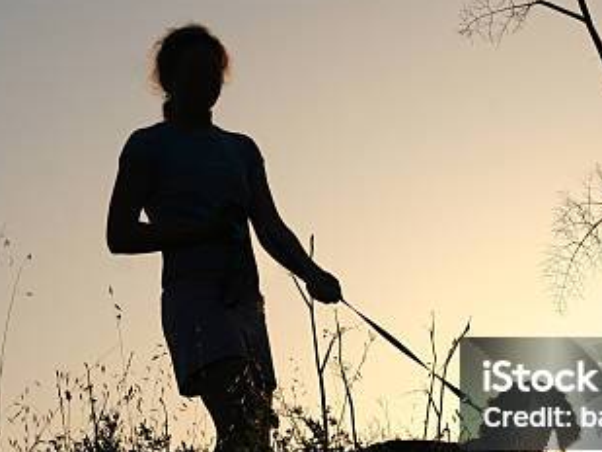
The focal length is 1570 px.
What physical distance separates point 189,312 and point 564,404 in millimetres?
2150

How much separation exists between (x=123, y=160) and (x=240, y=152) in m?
0.48

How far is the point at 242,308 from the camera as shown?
5868 millimetres

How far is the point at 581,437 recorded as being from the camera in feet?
23.6

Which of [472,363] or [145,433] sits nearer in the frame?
[145,433]

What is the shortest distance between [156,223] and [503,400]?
6.24 ft

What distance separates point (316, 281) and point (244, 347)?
1.44 feet

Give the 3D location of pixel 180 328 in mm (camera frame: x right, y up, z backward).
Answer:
(-448, -380, -5855)

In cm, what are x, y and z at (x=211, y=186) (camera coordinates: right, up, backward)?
(-34, 15, -602)

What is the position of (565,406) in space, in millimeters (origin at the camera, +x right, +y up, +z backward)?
(1213, -825, -7162)

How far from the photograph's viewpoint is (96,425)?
238 inches

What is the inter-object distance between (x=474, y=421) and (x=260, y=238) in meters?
1.26

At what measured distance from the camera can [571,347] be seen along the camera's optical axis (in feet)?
29.4

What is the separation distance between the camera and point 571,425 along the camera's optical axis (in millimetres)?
7059

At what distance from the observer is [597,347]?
9.22 m

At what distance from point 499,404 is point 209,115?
1.86 meters

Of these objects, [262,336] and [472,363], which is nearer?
[262,336]

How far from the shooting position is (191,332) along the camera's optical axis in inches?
229

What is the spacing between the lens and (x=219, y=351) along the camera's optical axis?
18.9ft

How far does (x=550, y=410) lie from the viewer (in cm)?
706
